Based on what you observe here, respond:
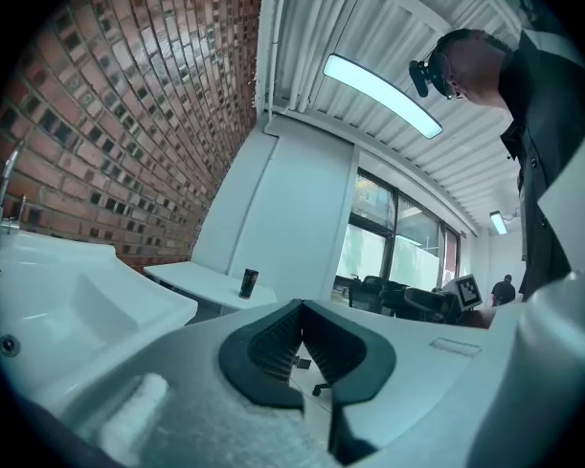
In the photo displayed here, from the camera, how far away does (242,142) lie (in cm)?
139.1

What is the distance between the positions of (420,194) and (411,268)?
51.25 inches

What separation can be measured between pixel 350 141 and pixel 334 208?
3.383 ft

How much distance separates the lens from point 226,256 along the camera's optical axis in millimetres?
1258

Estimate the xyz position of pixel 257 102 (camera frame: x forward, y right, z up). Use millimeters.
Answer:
(1218, -401, 1424)

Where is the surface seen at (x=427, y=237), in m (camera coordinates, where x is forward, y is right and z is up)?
(2.171, 2.621, -0.094)

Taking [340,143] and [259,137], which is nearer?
[259,137]

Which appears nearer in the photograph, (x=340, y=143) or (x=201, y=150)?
(x=201, y=150)

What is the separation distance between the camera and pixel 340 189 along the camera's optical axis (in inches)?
60.88

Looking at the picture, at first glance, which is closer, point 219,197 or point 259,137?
point 219,197

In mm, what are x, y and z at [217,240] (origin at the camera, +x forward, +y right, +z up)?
(1264, -693, -65)

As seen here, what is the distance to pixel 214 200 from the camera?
1304mm

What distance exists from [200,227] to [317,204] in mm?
1175

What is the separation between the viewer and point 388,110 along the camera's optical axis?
1198 millimetres

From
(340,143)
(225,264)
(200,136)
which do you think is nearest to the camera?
(200,136)

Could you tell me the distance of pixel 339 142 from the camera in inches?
65.06

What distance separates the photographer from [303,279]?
135.1cm

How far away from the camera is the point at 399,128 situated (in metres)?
1.36

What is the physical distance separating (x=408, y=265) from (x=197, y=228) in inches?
117.30

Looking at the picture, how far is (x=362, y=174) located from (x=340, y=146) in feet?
2.00

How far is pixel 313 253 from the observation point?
1.40m

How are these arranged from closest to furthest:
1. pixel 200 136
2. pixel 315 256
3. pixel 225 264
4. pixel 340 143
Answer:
pixel 200 136 < pixel 225 264 < pixel 315 256 < pixel 340 143

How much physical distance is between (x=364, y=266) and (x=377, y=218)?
754mm
